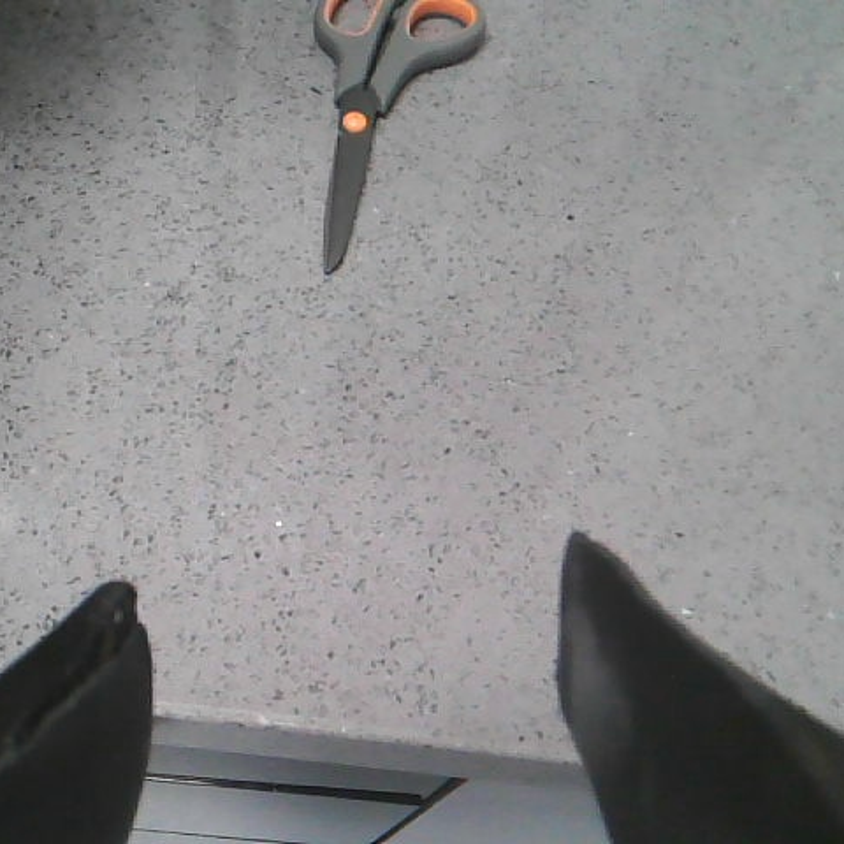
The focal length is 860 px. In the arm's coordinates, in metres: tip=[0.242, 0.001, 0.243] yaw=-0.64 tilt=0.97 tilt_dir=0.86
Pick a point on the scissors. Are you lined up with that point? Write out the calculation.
Scissors: pixel (377, 57)
Where the gripper would land if lowered straight down: (311, 821)
Gap right in the picture ≈ 0.026 m
Gap up in the picture ≈ 0.319 m
Picture right, in the arm's axes = (cos(yaw), sin(yaw)) = (cos(-0.64), sin(-0.64)) = (0.802, -0.597)
Picture up, in the arm's axes = (-sin(yaw), cos(yaw)) = (0.597, 0.802)
Move = gap right × picture right + gap up × picture up = 0.026 × (0.802, -0.597) + 0.319 × (0.597, 0.802) = (0.211, 0.240) m
New position = tip + move = (0.242, 0.001) + (0.211, 0.240) = (0.453, 0.241) m
Length of the move = √(0.211² + 0.240²) = 0.320 m
Lined up (within 0.02 m)? 0.320 ≥ 0.02, so no
